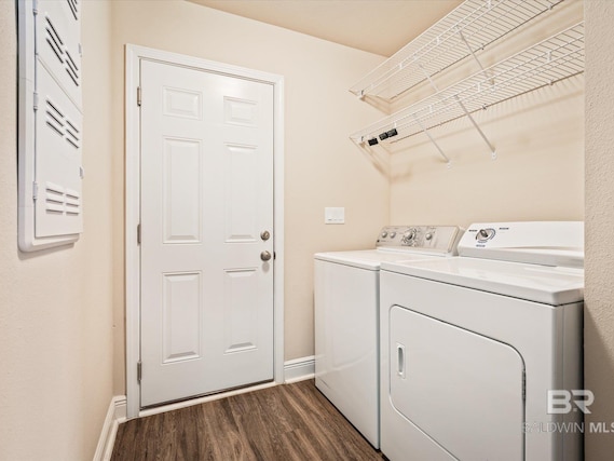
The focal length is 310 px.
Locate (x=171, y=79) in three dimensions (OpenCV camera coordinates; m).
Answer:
(-0.82, -0.91, 1.89)

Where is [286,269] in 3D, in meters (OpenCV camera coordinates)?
(-0.14, 0.28, 2.22)

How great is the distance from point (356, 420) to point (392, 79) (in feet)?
7.44

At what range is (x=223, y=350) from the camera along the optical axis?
6.64 feet

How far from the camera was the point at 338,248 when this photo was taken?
94.0 inches

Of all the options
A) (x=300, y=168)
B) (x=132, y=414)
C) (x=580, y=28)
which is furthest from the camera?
(x=300, y=168)

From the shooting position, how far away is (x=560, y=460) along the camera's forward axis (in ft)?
2.75

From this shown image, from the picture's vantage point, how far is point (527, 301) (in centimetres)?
88

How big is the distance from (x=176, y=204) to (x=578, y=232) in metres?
2.01

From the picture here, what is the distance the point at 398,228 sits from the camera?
2.27 metres

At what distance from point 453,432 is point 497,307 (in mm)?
508

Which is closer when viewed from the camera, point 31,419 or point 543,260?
point 31,419

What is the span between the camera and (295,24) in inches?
84.3

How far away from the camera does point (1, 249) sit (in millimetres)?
576

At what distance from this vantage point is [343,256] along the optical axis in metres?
1.89

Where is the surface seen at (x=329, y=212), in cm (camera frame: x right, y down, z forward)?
(17, -14, 235)

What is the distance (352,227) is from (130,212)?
1511mm

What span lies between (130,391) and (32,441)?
4.10ft

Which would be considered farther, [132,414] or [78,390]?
[132,414]

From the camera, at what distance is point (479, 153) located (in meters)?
1.88

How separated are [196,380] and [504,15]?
2651mm

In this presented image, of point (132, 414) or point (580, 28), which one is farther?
point (132, 414)

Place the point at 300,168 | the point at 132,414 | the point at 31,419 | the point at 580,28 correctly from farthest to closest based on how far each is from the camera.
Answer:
the point at 300,168
the point at 132,414
the point at 580,28
the point at 31,419
